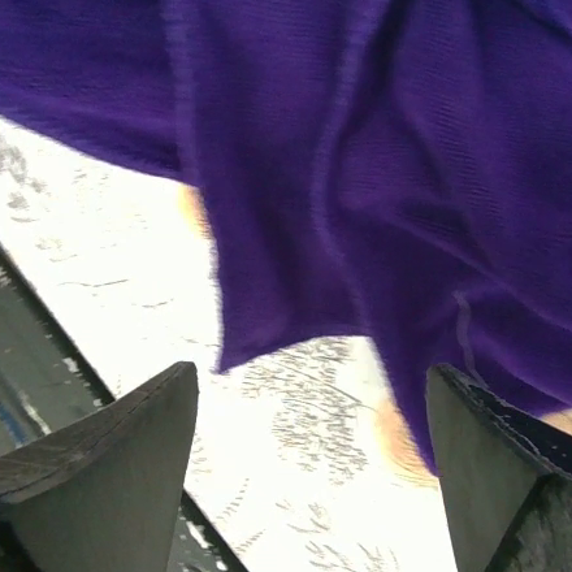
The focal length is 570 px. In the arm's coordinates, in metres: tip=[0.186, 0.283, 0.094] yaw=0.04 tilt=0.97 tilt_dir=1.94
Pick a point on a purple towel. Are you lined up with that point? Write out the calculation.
Purple towel: pixel (524, 177)
Spot straight below the gripper: (379, 358)
Error right in the image: about 0.049 m
Error up in the image: about 0.057 m
Image right, in the arm's axes = (cos(yaw), sin(yaw)) = (cos(0.04), sin(0.04)) = (0.999, 0.040)
Image up, in the arm's axes = (-sin(yaw), cos(yaw)) = (-0.040, 0.999)
Move = error right * image right + error up * image up = 0.049 * (0.999, 0.040) + 0.057 * (-0.040, 0.999) = (0.047, 0.059) m
New position = tip + move = (0.186, 0.283) + (0.047, 0.059) = (0.233, 0.342) m
Distance to move = sqrt(0.047^2 + 0.059^2) = 0.075 m
Lined up (within 0.02 m)? 0.075 >= 0.02, so no
